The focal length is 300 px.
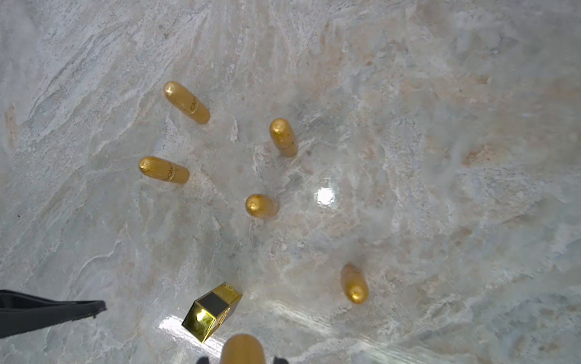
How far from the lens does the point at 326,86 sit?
309 millimetres

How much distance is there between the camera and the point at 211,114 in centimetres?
32.0

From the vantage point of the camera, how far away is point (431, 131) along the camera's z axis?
0.292 metres

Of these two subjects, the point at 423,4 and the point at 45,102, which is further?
the point at 45,102

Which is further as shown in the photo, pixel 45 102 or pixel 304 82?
pixel 45 102

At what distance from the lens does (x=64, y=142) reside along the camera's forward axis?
13.38 inches

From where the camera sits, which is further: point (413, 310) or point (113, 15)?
point (113, 15)

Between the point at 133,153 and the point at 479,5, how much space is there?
36.4cm

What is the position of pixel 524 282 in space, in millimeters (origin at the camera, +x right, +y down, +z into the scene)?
(187, 78, 270)

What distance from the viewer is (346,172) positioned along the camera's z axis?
29.7cm

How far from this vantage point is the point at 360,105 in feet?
0.993

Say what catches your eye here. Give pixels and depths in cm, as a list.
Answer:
- worktop (486, 167): 28.3 cm

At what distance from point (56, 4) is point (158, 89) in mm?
198

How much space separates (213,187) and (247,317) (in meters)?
0.129

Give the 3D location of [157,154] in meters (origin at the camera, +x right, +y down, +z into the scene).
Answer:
(-0.151, -0.029, 0.322)

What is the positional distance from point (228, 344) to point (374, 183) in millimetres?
219

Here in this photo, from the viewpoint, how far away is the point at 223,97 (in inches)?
12.61

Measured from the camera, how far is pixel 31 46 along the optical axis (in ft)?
1.187
